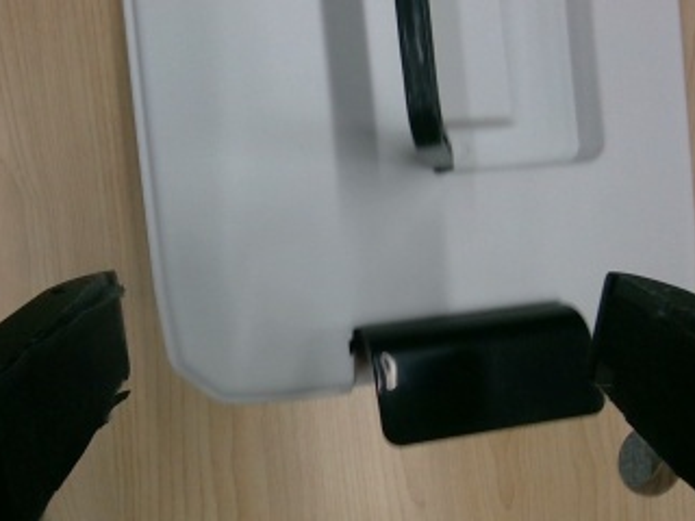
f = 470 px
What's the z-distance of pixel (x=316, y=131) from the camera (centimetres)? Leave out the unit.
13.8
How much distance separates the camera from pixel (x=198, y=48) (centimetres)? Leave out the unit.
13.2
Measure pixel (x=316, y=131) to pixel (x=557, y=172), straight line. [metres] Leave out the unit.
0.078
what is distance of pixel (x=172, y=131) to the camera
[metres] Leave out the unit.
0.131
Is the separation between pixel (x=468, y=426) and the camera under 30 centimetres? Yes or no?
yes
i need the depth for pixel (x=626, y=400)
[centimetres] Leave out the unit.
8.5
